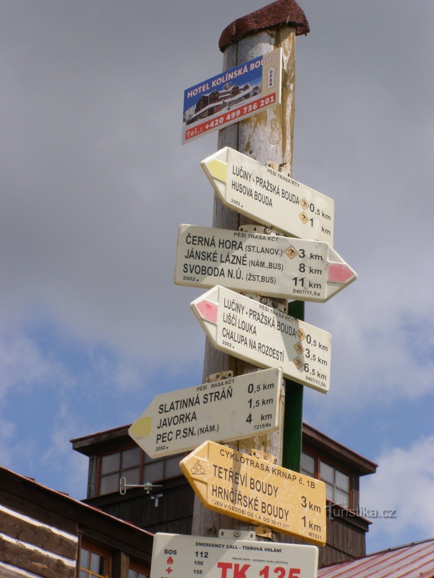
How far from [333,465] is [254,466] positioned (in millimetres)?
14747

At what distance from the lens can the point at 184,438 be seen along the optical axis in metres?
3.77

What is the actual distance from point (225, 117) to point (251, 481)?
81.2 inches

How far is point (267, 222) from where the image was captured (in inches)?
167

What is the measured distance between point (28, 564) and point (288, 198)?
842 centimetres

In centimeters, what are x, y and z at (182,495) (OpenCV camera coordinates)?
(-68, 404, 1566)

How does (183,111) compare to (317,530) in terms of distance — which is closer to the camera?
(317,530)

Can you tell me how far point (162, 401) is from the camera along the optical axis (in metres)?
3.97

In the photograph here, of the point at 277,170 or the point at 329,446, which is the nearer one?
the point at 277,170

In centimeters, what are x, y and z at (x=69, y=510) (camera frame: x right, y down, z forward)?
(-218, 327, 1183)

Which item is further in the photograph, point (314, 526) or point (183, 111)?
point (183, 111)

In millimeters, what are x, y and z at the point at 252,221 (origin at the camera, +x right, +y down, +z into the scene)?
(190, -363, 4309)

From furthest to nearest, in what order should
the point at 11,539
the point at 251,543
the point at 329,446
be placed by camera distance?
the point at 329,446, the point at 11,539, the point at 251,543

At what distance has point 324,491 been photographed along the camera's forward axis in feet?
12.7

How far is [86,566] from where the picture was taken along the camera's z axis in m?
12.2

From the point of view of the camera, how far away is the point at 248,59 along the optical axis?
4.70 meters

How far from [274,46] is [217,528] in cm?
280

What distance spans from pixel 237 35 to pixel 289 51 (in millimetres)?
331

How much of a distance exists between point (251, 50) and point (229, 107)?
0.46 metres

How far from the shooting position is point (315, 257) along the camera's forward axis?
4.23 metres

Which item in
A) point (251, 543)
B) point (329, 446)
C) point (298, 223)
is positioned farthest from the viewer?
point (329, 446)

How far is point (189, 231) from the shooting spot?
4102mm

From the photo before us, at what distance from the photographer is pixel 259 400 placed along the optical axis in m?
3.64
